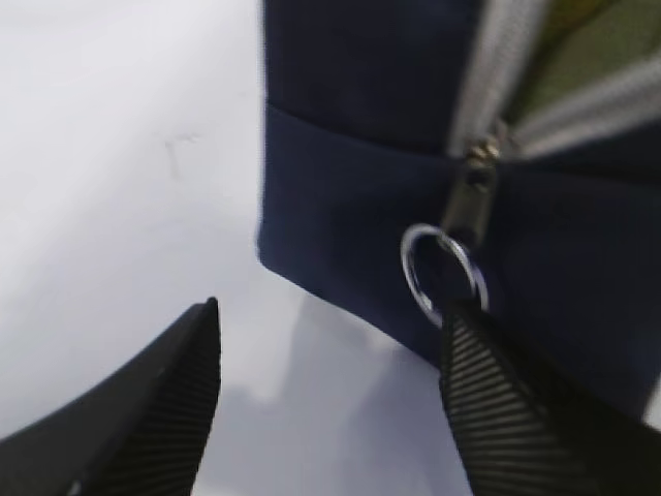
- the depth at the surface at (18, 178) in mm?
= 268
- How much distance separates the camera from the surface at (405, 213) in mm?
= 120
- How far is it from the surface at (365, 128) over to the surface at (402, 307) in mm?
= 67
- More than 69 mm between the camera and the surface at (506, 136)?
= Yes
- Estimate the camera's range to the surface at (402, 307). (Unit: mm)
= 154
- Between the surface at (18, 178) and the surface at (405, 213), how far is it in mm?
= 236
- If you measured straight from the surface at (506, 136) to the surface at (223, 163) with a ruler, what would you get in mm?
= 185
